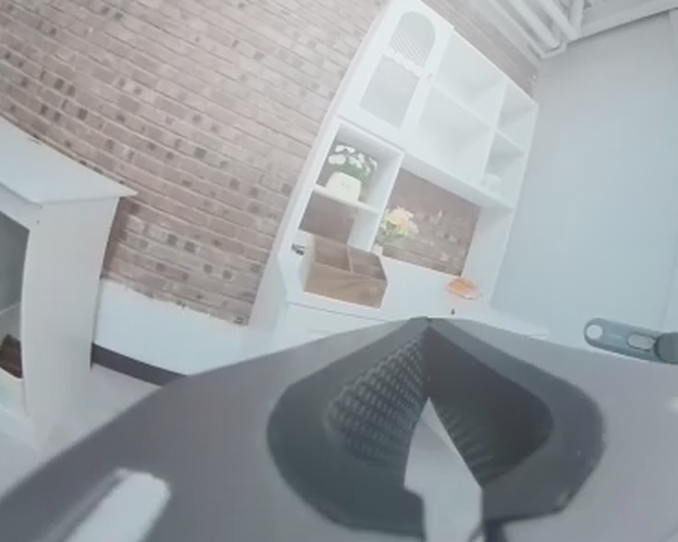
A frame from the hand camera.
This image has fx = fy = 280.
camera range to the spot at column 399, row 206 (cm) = 135.1
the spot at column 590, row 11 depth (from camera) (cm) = 79.4
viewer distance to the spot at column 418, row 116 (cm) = 91.2
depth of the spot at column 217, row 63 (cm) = 94.7
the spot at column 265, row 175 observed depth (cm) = 114.5
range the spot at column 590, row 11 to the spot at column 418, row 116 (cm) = 175.3
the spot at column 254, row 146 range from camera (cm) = 109.7
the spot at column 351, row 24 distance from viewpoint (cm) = 101.0
